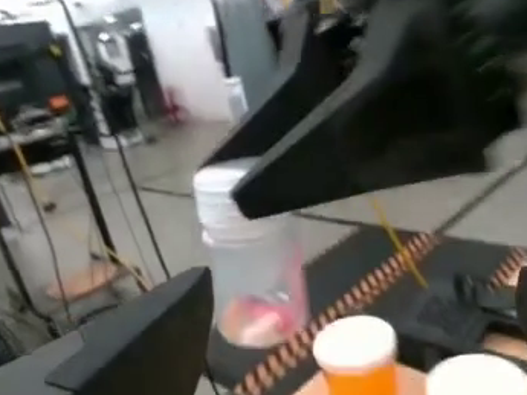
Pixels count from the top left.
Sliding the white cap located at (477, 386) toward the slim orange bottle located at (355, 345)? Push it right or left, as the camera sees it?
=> Left.
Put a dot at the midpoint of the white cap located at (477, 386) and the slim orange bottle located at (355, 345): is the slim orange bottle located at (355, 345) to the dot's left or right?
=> Left.
